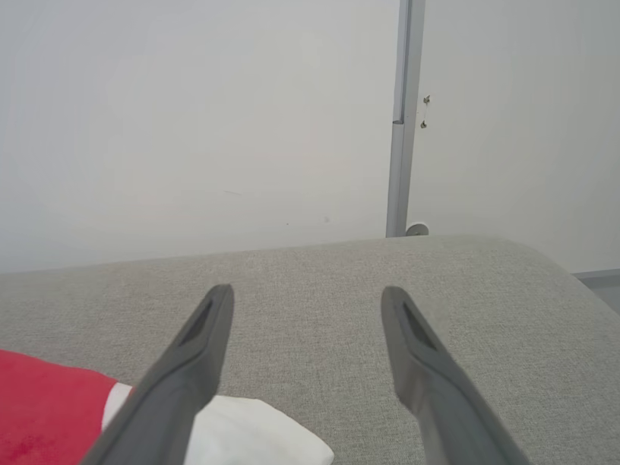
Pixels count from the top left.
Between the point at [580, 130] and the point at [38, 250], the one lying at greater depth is the point at [580, 130].
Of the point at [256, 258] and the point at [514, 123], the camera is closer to the point at [256, 258].
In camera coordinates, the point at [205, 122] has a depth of 0.51 metres.
